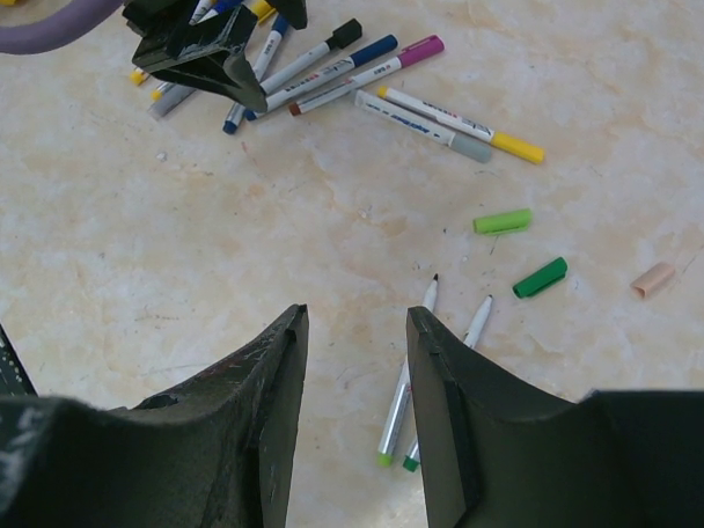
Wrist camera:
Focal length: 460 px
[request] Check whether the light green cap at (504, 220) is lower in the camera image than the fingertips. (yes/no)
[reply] No
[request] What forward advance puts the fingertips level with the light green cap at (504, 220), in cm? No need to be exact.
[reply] 15
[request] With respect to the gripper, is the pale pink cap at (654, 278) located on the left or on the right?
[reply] right
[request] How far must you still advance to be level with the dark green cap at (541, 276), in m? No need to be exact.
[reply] 0.12
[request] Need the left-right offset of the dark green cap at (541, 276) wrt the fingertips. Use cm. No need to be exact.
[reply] right by 13
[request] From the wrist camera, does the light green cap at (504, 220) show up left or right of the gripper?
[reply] right
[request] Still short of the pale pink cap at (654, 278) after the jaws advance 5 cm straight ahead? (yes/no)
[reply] Yes
